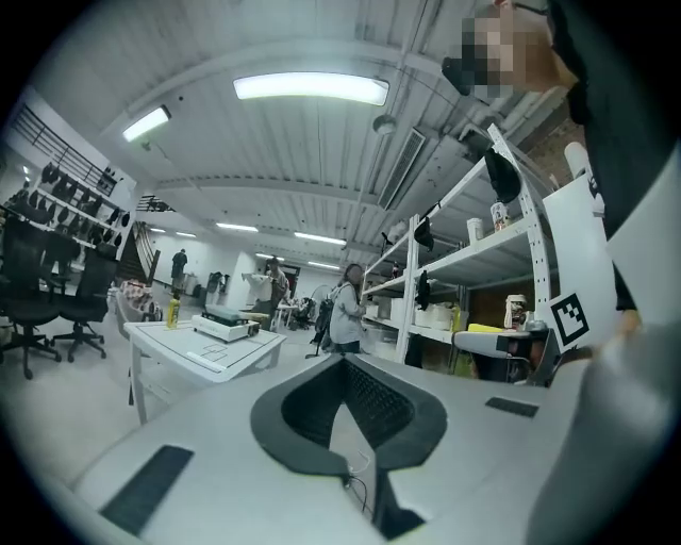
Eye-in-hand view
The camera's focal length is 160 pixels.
- Point to any table. If it isn't there, say N/A.
= (202, 352)
- how far is point (259, 187) from point (397, 161) in real life
(Unit: metres) Roughly is fine.
= 2.1
- How far is point (317, 231) located from point (394, 251)? (Unit: metres) Roughly is fine.
= 2.8
